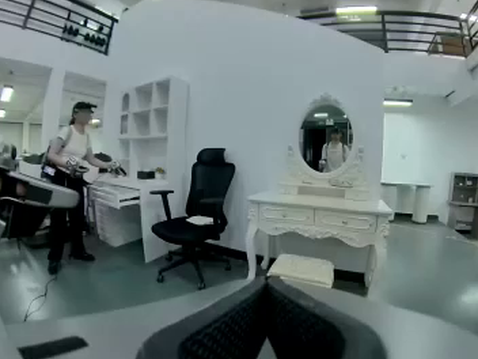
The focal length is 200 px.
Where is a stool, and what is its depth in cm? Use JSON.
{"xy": [302, 269], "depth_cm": 111.6}
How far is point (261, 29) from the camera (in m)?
1.755
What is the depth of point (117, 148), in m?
2.327
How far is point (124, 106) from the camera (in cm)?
219.9
